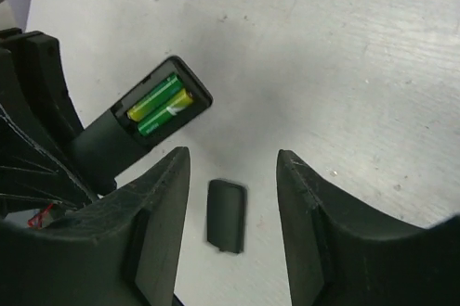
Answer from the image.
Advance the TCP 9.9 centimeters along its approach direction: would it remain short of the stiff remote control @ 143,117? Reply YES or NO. NO
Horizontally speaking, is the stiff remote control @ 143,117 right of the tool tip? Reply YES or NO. NO
